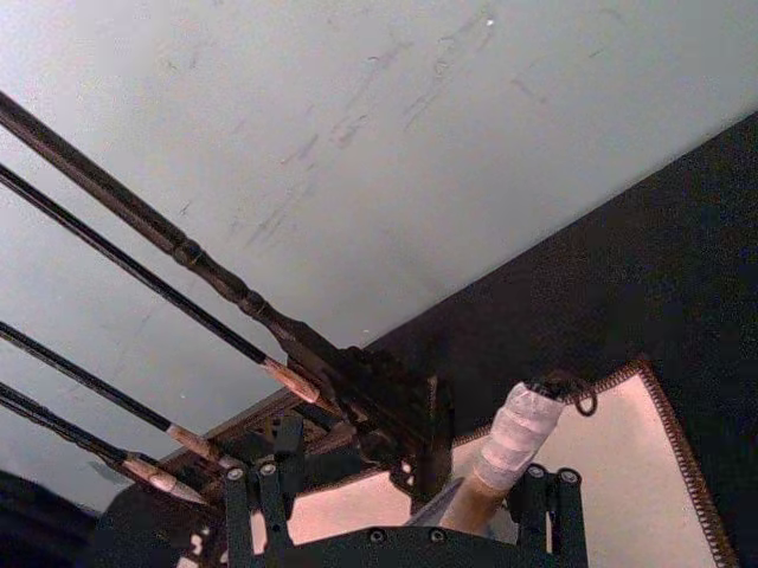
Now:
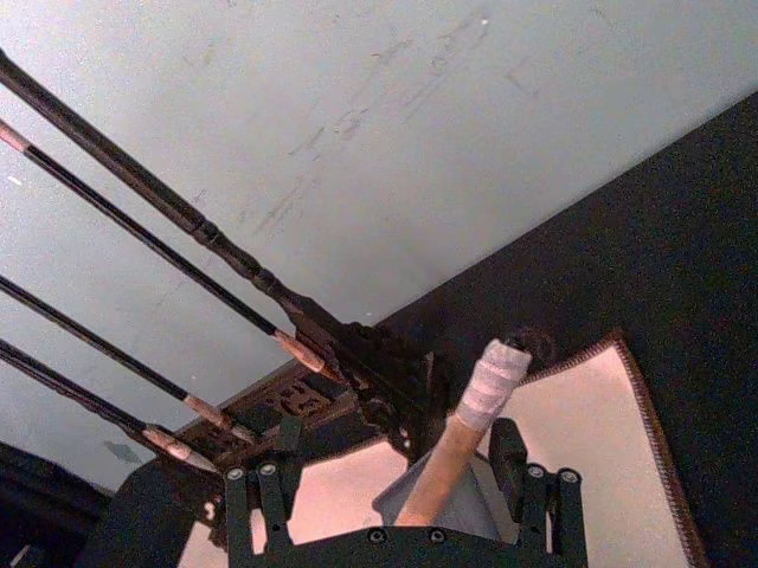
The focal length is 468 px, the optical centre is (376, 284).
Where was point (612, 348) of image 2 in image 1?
[637, 377]
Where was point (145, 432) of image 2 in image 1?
[126, 463]
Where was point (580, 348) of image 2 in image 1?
[600, 376]
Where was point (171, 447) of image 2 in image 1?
[154, 479]
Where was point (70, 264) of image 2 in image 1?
[48, 279]
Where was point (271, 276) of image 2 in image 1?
[260, 299]
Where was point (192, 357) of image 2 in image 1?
[179, 376]
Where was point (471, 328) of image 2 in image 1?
[476, 349]
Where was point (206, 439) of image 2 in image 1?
[192, 469]
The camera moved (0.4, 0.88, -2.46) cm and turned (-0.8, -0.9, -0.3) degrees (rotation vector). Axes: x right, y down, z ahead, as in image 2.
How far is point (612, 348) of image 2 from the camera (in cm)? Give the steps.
Same point in image 1: (637, 377)
Lens distortion: small
With the camera's turn undone = (637, 377) rotated by (0.8, 0.9, 0.3) degrees = (646, 372)
Shift in x = 646 - 612 = 34 px
Pixels from centre = 646 - 376 = 270 px
Depth = (focal length * move right - pixels from centre * move ahead) / shift = (468 * 0.4 - 270 * (-2.46)) / 34 = (187.2 - (-664.2)) / 34 = 851.4 / 34 = 25.0 cm
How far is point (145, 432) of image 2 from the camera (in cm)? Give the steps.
Same point in image 1: (126, 463)
Lens distortion: small
With the camera's turn undone = (126, 463) rotated by (0.8, 0.9, 0.3) degrees = (136, 453)
Shift in y = 453 - 432 = 21 px
Pixels from centre = 453 - 284 = 169 px
Depth = (focal length * move down - pixels from centre * move ahead) / shift = (468 * 0.88 - 169 * (-2.46)) / 21 = (411.84 - (-415.74)) / 21 = 827.58 / 21 = 39.4 cm
